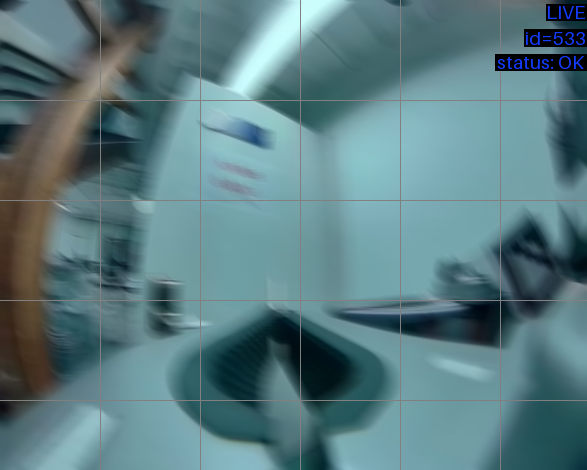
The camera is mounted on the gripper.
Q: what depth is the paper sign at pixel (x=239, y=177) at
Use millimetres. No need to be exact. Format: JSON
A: {"value_mm": 643}
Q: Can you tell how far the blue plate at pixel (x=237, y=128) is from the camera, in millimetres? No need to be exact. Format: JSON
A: {"value_mm": 654}
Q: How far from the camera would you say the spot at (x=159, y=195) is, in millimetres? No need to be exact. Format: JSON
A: {"value_mm": 458}
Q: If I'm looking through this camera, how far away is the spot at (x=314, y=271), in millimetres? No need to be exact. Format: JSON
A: {"value_mm": 833}
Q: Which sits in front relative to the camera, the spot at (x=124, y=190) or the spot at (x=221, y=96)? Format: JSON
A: {"value": "spot at (x=221, y=96)"}
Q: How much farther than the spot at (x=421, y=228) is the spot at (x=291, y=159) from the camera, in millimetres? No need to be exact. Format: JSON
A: {"value_mm": 168}
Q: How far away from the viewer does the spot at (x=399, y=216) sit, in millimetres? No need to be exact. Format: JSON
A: {"value_mm": 728}
